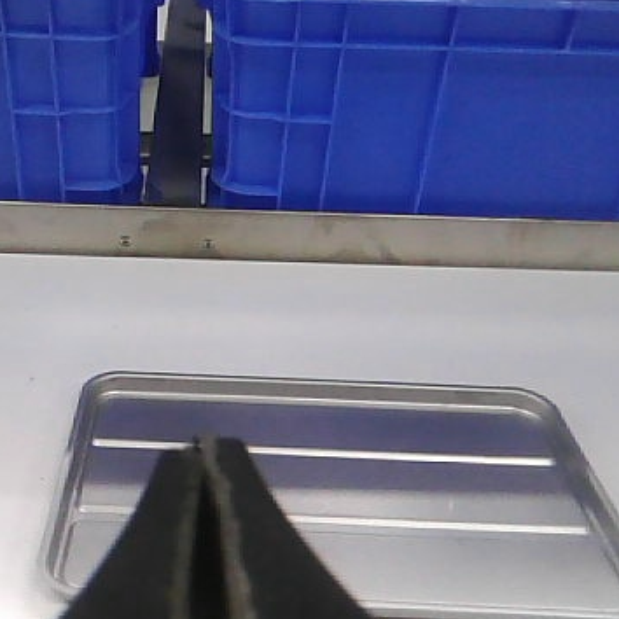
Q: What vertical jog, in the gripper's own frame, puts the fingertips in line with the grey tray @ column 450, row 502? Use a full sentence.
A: For the arm to point straight at the grey tray @ column 450, row 502, its up/down shift in the gripper frame is 15.5 cm down.
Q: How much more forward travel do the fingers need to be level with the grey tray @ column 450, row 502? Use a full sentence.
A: The approach depth from the fingertips to the grey tray @ column 450, row 502 is about 22.1 cm.
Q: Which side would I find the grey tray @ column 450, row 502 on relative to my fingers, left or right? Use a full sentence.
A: Aligning the TCP with the grey tray @ column 450, row 502 requires a shift to the right.
